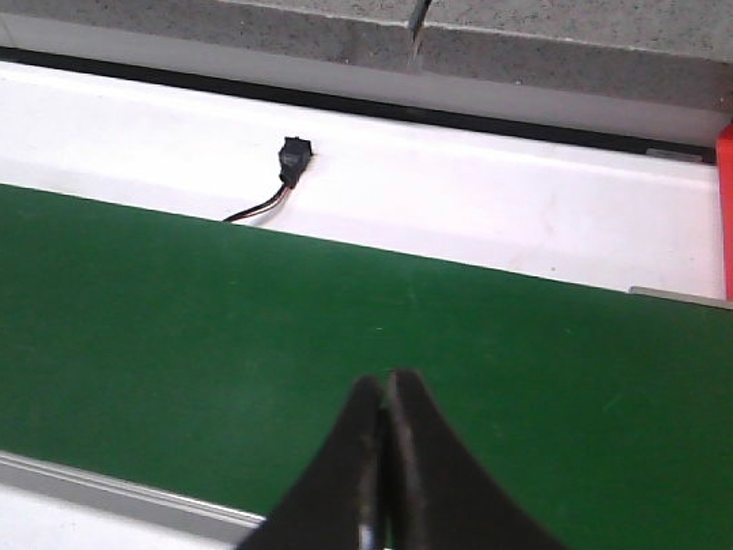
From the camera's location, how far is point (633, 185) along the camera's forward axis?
468mm

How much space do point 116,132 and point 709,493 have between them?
467 mm

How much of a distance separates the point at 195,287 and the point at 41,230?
103 millimetres

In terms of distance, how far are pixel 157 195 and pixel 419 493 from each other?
0.450 meters

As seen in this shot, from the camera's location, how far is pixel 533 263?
1.433 feet

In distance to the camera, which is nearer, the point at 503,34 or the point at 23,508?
the point at 23,508

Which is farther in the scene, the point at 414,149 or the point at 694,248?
the point at 414,149

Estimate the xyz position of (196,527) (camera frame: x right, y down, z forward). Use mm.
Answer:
(-83, 123, 337)

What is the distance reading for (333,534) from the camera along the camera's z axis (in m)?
0.069

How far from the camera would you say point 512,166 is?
48.5 centimetres

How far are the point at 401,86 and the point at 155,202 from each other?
0.657 ft

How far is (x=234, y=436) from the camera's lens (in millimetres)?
312

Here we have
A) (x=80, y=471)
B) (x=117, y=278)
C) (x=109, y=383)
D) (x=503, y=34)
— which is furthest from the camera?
(x=503, y=34)

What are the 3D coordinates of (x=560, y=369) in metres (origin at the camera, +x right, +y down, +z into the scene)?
(0.092, 0.045, 0.319)

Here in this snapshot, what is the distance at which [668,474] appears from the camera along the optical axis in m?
0.290

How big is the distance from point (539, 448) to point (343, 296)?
0.120m

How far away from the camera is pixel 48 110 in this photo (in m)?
0.550

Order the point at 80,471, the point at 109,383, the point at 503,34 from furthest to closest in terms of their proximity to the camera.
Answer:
the point at 503,34 → the point at 109,383 → the point at 80,471

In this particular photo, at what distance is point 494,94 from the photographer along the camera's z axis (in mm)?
480

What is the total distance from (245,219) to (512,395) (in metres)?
0.239

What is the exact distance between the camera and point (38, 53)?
594 mm

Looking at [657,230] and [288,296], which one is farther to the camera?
[657,230]

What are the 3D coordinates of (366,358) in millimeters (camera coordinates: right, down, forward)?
(0, 41, 328)
